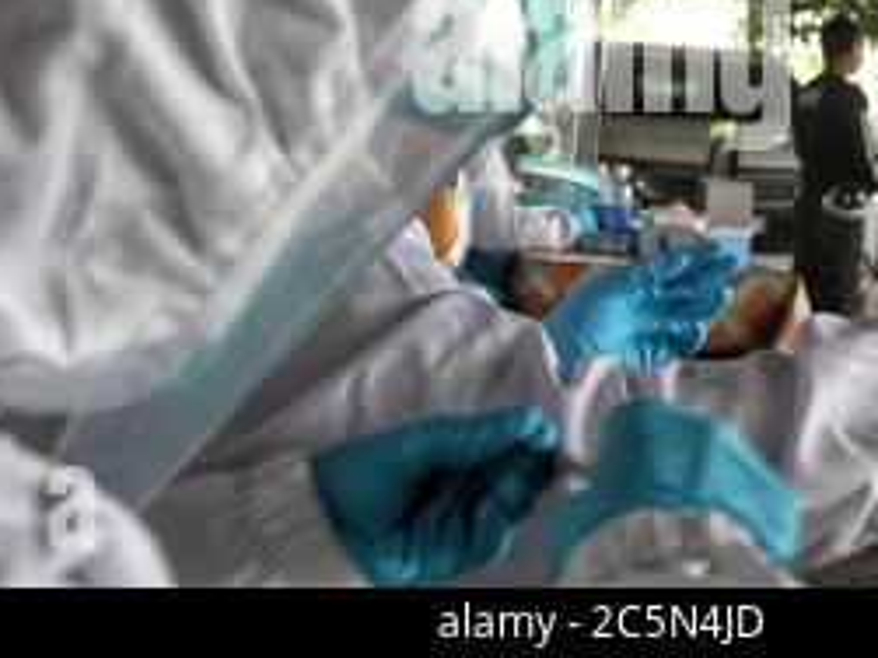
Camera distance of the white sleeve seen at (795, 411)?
97.8 cm or so.
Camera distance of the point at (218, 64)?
82.4 cm or so.
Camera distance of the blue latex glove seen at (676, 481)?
82.6 cm or so.
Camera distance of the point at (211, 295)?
83.7 cm or so.
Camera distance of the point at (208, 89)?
82.5 cm or so.
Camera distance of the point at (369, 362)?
100.9 cm or so.
